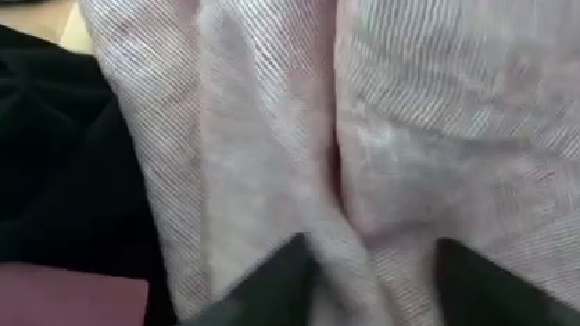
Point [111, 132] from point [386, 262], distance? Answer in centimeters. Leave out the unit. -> 8.0
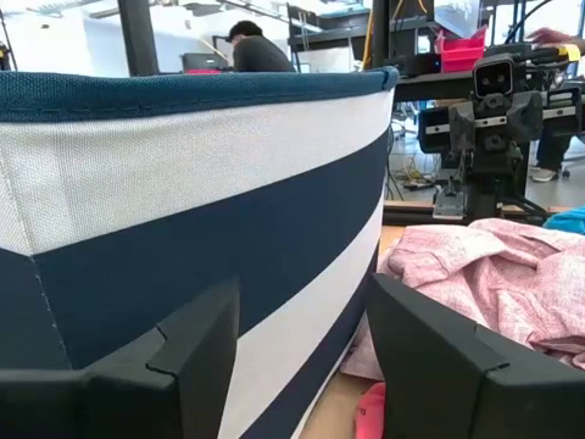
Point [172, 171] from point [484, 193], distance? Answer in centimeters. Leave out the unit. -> 68.5
